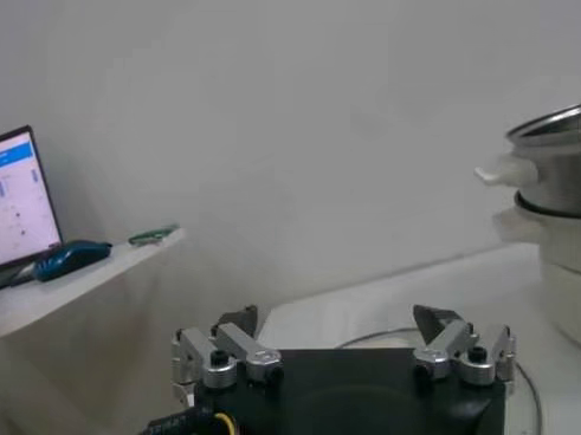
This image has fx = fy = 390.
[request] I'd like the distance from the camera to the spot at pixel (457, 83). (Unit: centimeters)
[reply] 64.5 cm
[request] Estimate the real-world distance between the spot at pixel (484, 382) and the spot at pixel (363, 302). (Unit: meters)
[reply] 0.517 m
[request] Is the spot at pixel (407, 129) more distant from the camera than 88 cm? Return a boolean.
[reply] false
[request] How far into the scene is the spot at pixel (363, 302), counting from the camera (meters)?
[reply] 0.657 m
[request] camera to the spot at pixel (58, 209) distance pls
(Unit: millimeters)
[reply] 880 mm
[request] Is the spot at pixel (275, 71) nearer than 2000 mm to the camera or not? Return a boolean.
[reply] true
